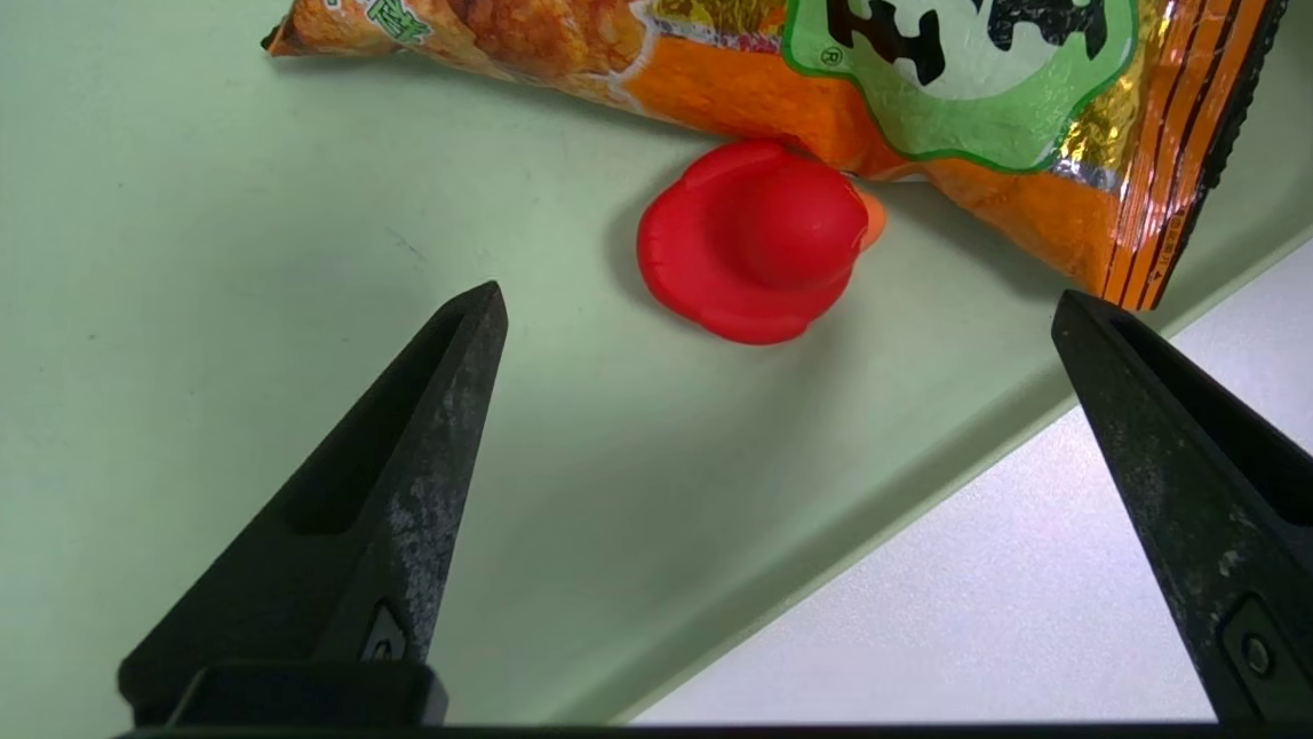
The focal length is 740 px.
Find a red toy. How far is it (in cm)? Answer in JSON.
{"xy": [743, 246], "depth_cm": 15.4}
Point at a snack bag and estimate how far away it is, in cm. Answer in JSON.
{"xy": [722, 88], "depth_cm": 15.1}
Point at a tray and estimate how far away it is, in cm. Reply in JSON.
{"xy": [220, 257], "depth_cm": 18.1}
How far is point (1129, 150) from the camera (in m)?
0.150
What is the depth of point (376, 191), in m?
0.182
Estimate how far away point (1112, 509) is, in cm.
18.8
